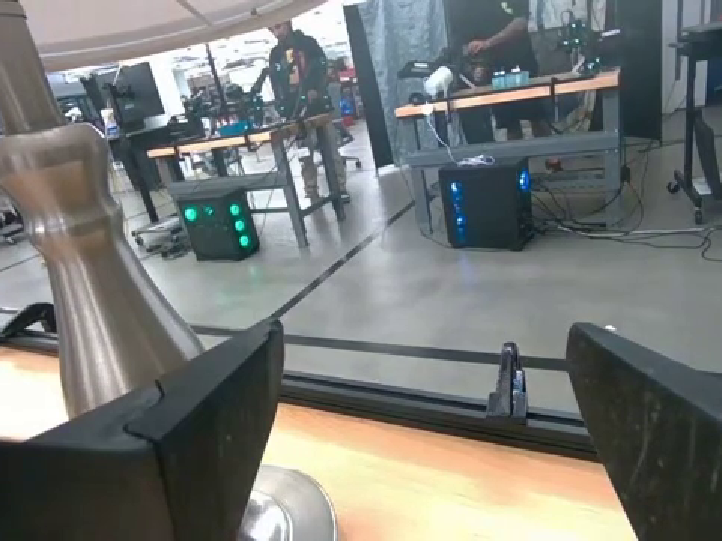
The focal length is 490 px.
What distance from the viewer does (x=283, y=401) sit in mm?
420

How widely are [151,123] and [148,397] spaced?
4.040 m

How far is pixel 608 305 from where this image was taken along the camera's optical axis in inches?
77.08

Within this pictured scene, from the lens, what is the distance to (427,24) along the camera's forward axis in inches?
144.73

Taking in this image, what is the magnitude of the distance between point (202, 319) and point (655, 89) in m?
2.755

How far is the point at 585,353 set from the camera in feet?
0.315

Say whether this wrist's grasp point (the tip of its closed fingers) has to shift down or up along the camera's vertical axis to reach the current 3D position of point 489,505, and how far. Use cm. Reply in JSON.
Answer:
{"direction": "down", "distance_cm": 11.8}

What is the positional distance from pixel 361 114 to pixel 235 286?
7.917 feet

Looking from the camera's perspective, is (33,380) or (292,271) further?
(292,271)

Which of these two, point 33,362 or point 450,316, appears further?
point 450,316

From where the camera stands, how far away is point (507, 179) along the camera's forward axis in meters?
2.499

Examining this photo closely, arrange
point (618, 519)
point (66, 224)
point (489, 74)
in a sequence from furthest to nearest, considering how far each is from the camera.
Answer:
1. point (489, 74)
2. point (618, 519)
3. point (66, 224)

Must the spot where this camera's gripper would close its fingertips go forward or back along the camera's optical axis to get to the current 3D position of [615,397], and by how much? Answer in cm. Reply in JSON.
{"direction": "back", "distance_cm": 2.4}

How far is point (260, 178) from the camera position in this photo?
3.361 m

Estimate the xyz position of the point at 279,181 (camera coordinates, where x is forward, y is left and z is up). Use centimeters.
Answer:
(330.6, 54.7, 60.2)

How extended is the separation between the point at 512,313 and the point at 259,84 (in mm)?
2341

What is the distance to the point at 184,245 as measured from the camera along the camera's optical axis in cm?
380.1

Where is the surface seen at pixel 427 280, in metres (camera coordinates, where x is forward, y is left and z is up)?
(2.521, -0.350, -0.051)

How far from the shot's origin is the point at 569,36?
97.25 inches

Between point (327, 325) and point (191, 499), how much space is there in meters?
2.235

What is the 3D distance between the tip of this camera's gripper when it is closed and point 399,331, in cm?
202.0

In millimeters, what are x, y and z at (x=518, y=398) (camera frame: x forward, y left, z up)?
(328, -108, -88)

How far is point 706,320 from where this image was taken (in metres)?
1.730

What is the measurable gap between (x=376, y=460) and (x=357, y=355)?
1.686 metres

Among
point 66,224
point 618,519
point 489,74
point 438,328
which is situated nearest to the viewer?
point 66,224

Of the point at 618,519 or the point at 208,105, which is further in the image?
the point at 208,105

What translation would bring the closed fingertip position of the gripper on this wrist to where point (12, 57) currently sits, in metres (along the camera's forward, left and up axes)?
(0.062, 0.134, 0.092)
